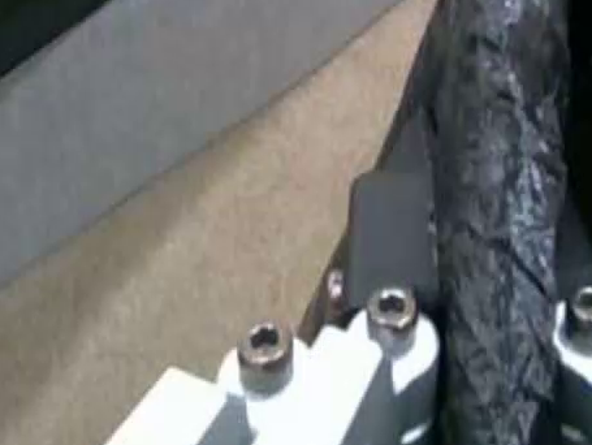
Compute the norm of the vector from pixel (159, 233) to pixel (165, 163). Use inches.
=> ~2.4 in
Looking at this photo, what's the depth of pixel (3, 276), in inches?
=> ~23.7 in
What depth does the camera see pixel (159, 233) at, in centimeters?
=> ~65.0 cm
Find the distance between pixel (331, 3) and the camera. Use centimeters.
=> ~73.6 cm
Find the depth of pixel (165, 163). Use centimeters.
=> ~67.7 cm
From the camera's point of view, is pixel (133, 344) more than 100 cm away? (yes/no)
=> no
